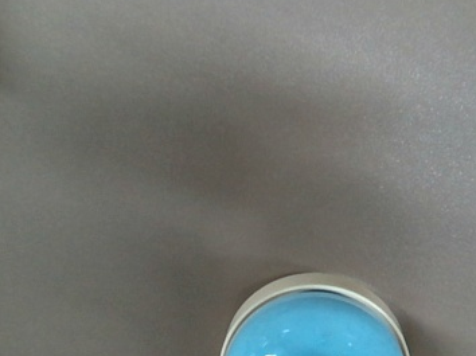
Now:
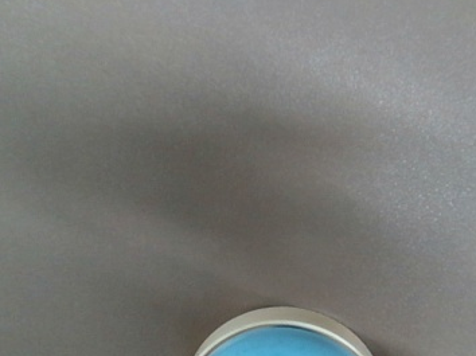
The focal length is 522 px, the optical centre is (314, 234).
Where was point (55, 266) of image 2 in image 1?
[120, 231]
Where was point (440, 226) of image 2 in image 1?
[472, 190]
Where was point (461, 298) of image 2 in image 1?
out of view
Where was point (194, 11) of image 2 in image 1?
out of view
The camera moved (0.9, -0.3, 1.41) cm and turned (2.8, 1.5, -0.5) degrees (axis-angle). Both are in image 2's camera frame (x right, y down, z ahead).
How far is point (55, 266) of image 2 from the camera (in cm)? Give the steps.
In image 1: (120, 231)
Lens distortion: small
With the camera's turn undone = (120, 231) rotated by (-2.8, -1.5, 0.5) degrees = (104, 255)
Parallax in x = 104 - 55 = 49 px
Pixels from centre = 104 - 314 = -210 px
Depth = (focal length × move right - pixels from centre × move ahead) / parallax = (522 × 0.9 - (-210) × 1.41) / 49 = (469.8 - (-296.1)) / 49 = 765.9 / 49 = 15.6 cm
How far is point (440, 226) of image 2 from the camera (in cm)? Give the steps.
In image 1: (472, 190)
Lens distortion: small
With the camera's turn undone = (472, 190) rotated by (-2.8, -1.5, 0.5) degrees = (457, 217)
Parallax in x = 457 - 440 = 17 px
Pixels from centre = 457 - 314 = 143 px
Depth = (focal length × move right - pixels from centre × move ahead) / parallax = (522 × 0.9 - 143 × 1.41) / 17 = (469.8 - 201.63) / 17 = 268.17 / 17 = 15.8 cm
